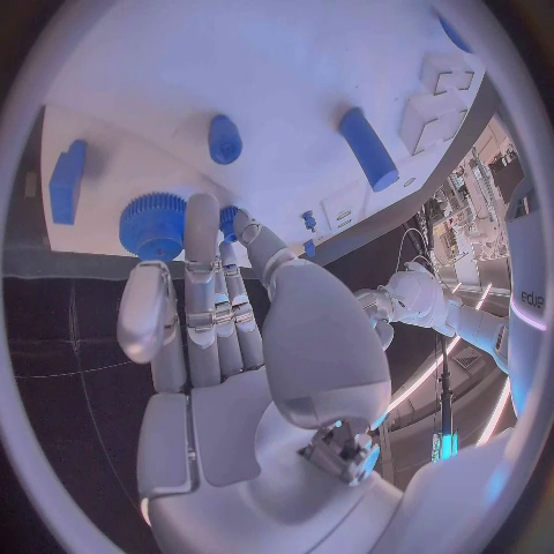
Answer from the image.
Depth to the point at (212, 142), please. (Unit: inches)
The point at (212, 142) sits about 2.0 inches away.

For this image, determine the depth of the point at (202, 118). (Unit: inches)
Roughly 2.0 inches.

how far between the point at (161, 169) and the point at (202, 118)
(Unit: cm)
Looks like 3.7 centimeters.

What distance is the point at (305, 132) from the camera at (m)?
0.073 meters, roughly.

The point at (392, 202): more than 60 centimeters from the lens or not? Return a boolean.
false

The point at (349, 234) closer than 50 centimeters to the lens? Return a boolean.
true

